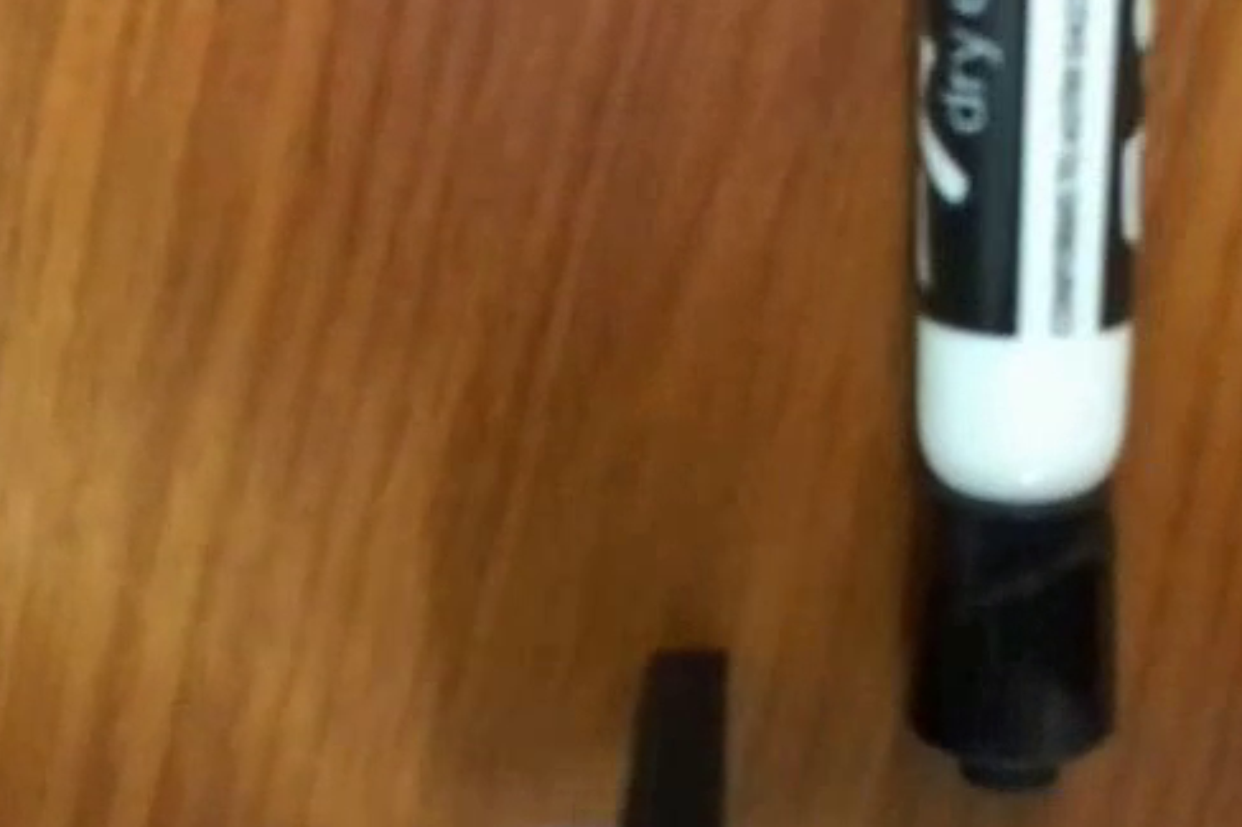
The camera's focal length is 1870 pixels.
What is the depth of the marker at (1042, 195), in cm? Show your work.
Real size ≈ 1.8 cm
Edge pixels: (917, 188), (1138, 201)
Apparent size = √((1138 - 917)² + (201 - 188)²) = 221 px
Depth = focal length · real size / apparent size = 1870 · 1.8 / 221 = 15.2 cm
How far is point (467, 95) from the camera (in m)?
0.15
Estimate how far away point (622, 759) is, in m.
0.17
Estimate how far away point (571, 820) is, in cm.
13.0
